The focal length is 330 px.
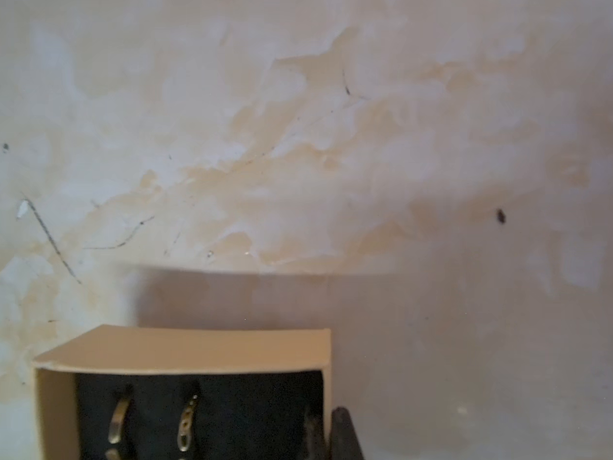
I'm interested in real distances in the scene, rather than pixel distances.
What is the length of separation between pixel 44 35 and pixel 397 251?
141 millimetres

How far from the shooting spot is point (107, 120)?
0.398ft

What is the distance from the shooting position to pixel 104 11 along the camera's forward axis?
0.120 meters

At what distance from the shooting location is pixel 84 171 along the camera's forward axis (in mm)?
123

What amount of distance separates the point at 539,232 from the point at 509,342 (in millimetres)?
34

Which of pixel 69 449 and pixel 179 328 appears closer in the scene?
pixel 69 449

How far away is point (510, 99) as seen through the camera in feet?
0.323

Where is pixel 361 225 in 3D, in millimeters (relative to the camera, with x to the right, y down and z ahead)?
(19, -1, 107)

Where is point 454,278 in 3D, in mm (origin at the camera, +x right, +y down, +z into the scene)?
(48, 15, 103)

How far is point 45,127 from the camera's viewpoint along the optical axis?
12.5 cm

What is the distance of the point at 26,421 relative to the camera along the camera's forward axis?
13.1 cm

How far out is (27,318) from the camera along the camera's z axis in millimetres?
129

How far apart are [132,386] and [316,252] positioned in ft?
0.216

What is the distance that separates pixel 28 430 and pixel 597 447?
0.662ft

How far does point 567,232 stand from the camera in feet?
0.317

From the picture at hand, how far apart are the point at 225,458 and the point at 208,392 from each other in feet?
0.061

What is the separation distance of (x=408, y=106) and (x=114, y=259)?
0.113m

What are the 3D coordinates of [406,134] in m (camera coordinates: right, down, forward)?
(0.032, -0.029, 0.104)

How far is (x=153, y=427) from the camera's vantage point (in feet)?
0.321
